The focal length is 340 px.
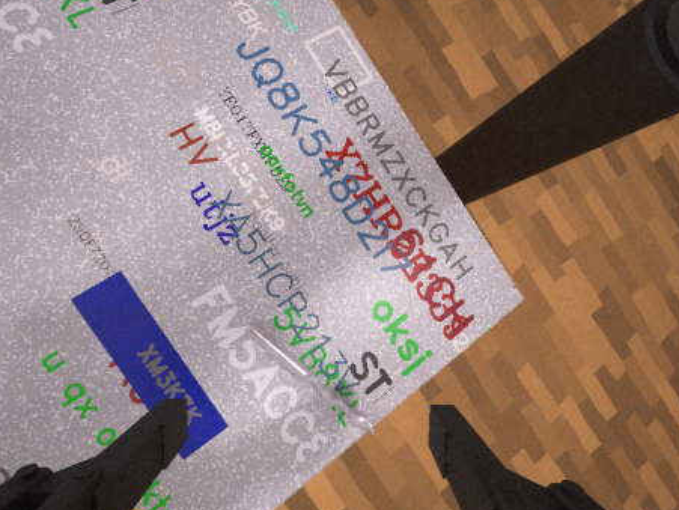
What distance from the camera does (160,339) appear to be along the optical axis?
16.3 centimetres

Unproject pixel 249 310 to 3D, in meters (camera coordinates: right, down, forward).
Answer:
(-0.048, 0.030, 0.176)

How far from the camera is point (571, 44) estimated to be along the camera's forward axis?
4.034ft

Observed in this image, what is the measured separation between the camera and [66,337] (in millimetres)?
153

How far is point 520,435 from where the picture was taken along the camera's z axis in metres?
1.00

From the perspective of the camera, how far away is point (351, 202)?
0.20 meters

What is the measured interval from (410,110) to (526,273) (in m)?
0.61

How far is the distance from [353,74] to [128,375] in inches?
8.21

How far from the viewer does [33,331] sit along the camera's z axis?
150mm

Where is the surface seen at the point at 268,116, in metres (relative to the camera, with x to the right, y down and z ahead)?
(-0.041, -0.079, 0.192)

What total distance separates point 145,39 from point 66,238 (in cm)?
11.4

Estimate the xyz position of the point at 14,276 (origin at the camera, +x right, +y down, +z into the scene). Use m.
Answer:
(-0.154, 0.010, 0.151)

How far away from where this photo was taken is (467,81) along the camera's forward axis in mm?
1101

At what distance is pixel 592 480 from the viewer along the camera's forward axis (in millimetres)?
1039

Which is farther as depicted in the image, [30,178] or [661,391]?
[661,391]

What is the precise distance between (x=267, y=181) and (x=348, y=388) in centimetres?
12.4

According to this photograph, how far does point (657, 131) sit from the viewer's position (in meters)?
1.28

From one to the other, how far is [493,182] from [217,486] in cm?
42.9

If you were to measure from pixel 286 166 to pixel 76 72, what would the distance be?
11.6cm
